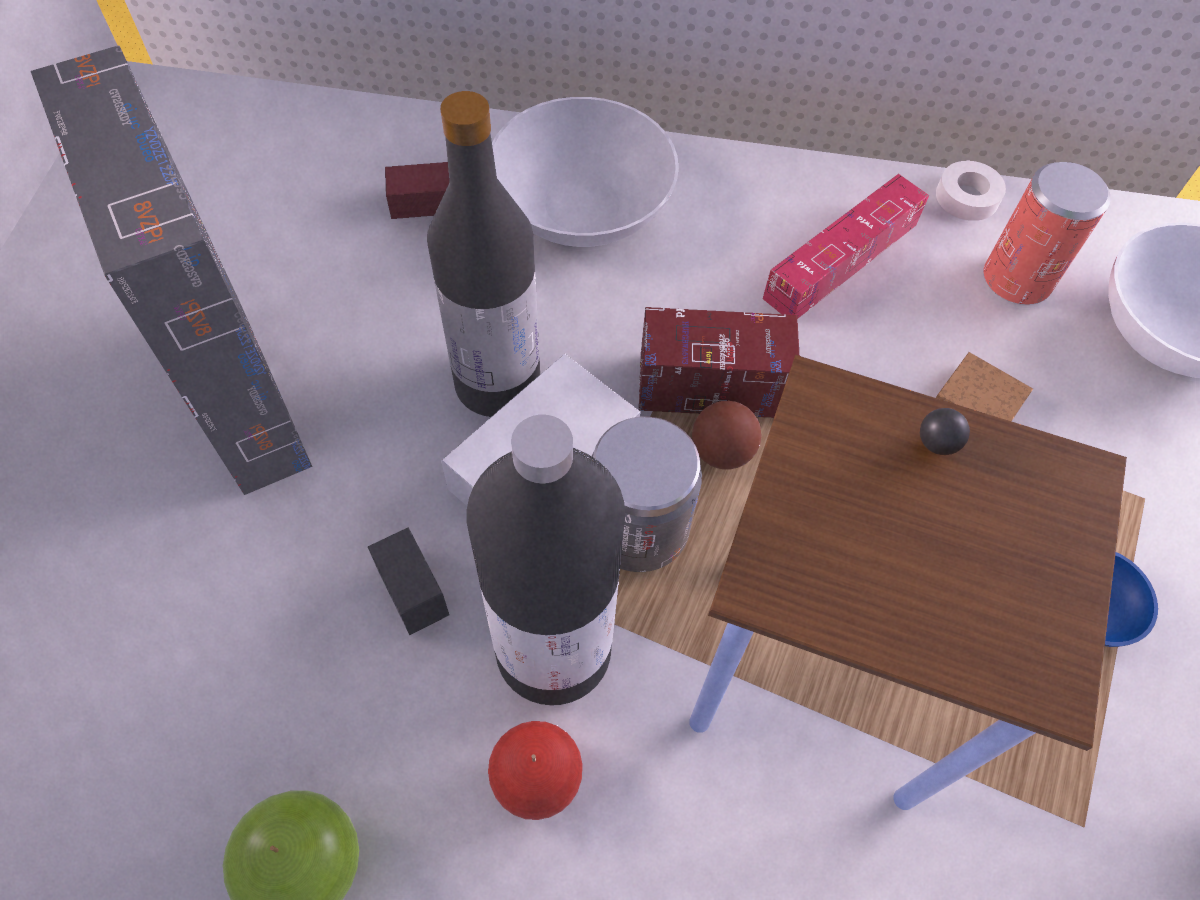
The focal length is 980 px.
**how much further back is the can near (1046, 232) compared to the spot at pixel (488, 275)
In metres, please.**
0.154

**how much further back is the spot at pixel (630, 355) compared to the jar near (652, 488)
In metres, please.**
0.192

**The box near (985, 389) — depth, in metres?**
0.846

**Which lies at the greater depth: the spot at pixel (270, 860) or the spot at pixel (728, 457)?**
spot at pixel (728, 457)

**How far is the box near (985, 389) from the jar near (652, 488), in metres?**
0.343

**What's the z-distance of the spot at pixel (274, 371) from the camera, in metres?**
0.865

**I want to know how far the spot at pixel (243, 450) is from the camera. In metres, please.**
0.755

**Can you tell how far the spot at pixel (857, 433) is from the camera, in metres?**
0.548

